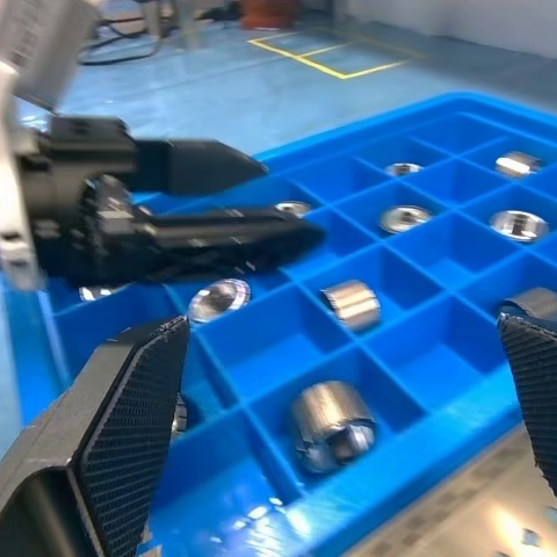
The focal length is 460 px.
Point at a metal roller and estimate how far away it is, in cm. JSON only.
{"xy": [333, 420], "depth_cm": 17.0}
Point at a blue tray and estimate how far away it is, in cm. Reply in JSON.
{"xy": [428, 370], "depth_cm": 21.9}
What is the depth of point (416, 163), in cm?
34.2
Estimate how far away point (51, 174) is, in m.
0.157
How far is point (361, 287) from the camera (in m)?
0.233
